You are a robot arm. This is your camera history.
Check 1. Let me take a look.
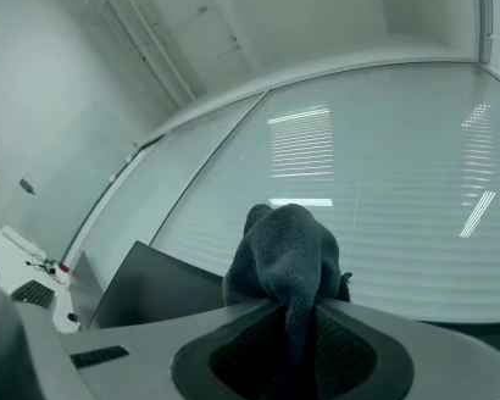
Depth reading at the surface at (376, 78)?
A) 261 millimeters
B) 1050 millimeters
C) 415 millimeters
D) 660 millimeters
D)

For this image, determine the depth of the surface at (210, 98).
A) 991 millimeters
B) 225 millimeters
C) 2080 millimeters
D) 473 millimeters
C)

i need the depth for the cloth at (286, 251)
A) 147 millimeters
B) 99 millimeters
B)

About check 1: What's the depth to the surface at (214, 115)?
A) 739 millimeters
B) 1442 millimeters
B)

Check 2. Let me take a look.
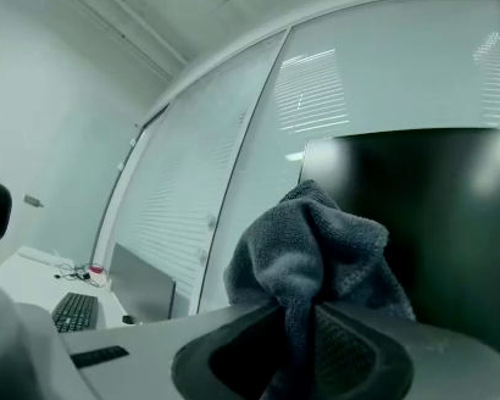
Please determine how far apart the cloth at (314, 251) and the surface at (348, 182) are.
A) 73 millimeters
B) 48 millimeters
A)

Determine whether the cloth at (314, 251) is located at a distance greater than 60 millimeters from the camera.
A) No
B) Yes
B)

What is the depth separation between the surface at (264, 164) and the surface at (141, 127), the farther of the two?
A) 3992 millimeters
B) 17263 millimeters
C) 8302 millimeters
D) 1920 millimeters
D)

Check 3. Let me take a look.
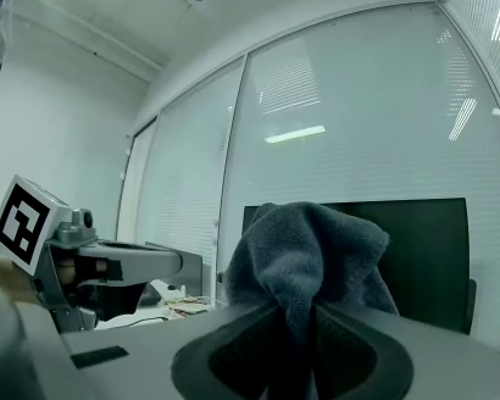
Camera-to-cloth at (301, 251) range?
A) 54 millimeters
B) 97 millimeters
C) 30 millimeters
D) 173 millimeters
B)

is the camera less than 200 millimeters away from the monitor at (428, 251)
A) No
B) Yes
A)

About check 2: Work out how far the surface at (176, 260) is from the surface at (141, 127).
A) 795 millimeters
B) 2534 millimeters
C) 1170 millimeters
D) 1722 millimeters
B)

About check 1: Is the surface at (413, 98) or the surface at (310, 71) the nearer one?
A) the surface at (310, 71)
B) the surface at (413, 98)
B)

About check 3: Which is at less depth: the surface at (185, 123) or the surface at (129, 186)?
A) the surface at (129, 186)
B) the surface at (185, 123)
B)

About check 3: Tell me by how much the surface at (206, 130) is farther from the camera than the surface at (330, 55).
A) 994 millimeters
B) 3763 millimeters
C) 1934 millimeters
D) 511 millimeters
D)

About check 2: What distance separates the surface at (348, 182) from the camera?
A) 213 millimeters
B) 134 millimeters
B)

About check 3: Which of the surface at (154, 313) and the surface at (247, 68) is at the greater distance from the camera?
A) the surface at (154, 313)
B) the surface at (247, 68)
B)

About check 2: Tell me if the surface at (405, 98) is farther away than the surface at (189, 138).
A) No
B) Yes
A)

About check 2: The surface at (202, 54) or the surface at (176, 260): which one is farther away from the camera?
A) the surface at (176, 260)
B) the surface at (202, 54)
B)

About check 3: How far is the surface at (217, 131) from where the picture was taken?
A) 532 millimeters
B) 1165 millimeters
B)

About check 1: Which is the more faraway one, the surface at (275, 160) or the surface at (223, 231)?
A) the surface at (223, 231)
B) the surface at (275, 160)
B)

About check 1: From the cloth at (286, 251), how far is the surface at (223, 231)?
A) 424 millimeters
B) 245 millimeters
A)

